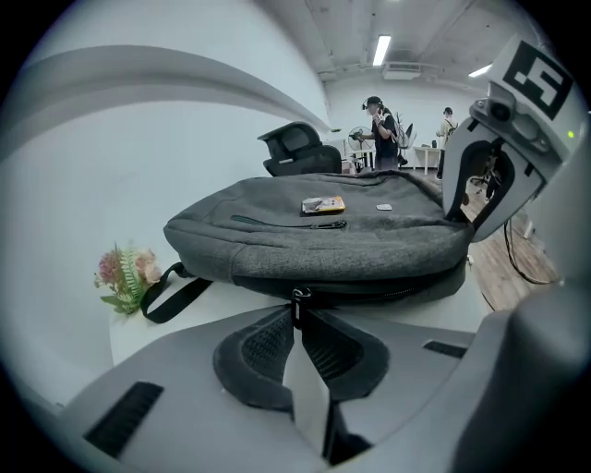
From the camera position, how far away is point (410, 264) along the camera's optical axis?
0.068 meters

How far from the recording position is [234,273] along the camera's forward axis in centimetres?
10.1

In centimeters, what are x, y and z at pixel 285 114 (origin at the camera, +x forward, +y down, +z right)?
(128.2, -137.5, -12.1)

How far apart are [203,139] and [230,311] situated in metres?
0.780

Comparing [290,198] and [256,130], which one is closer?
[290,198]

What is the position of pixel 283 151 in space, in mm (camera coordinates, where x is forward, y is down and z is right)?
(661, -441, -70)

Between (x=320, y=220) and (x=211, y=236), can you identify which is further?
(x=320, y=220)

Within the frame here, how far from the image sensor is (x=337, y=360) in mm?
59

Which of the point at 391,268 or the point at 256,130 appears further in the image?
the point at 256,130

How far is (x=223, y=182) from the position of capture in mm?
667

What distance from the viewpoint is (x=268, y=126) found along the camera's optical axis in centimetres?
100.9

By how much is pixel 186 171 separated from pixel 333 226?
0.663 metres

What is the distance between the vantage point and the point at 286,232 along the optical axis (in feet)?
0.521

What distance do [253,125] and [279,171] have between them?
476 millimetres

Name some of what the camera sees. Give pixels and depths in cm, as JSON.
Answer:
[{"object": "dark grey fabric backpack", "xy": [342, 243], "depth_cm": 10.6}]

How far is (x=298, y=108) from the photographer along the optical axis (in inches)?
54.19

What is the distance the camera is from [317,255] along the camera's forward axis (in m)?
0.092

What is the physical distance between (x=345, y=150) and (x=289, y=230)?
1.867 metres
